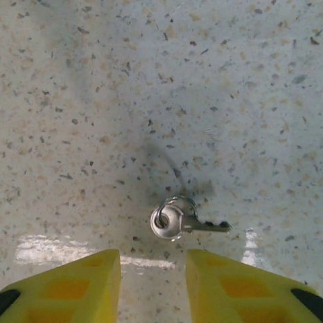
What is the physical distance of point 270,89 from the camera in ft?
0.311

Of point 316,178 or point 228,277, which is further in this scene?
point 316,178

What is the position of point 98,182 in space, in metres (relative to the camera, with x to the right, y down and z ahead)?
(-0.025, 0.009, 0.105)

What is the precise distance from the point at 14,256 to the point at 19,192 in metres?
0.030

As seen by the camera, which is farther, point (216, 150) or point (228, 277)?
point (216, 150)

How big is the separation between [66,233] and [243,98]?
3.51 inches

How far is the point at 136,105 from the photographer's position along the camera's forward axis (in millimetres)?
99

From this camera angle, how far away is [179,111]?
0.098m

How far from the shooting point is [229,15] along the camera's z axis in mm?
92

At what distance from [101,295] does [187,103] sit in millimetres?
68

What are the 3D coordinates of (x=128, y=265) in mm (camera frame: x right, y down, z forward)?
(-14, 44, 111)

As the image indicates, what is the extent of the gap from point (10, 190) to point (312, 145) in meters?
0.120

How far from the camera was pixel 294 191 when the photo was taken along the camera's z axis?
0.329 feet

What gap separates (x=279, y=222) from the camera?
0.337ft

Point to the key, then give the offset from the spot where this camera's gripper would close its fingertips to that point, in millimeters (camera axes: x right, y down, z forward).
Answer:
(186, 222), offset (13, -11, 12)

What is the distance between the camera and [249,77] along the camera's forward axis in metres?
0.094

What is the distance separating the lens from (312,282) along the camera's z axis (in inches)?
4.17
